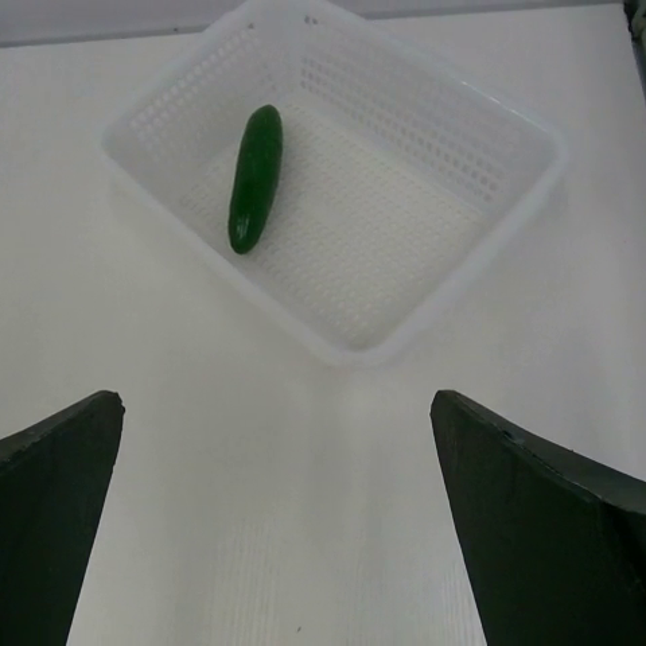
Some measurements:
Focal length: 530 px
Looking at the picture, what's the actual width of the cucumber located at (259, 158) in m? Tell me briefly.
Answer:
0.041 m
